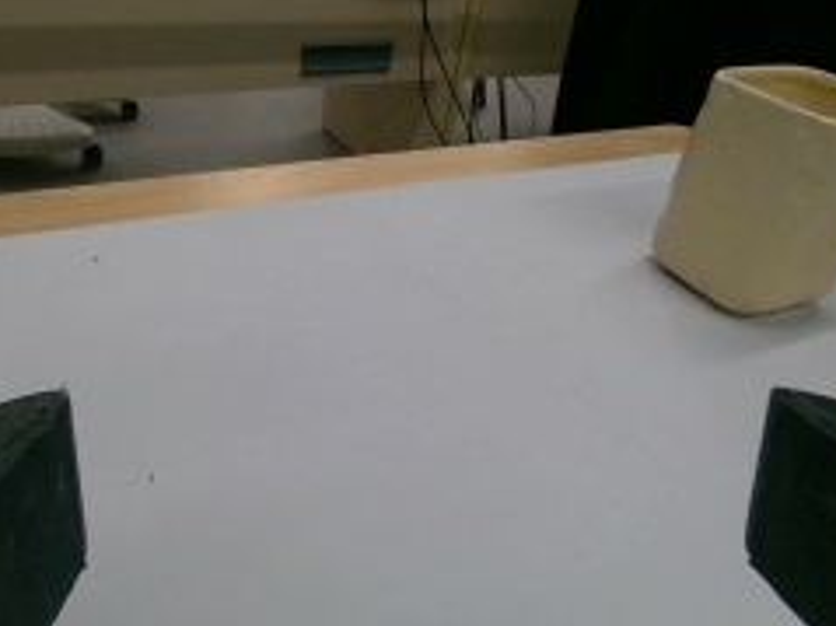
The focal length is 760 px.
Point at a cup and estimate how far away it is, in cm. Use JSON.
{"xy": [781, 183], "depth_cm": 36.0}
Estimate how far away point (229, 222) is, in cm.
43.8
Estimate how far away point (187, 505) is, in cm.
26.8
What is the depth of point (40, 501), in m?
0.084
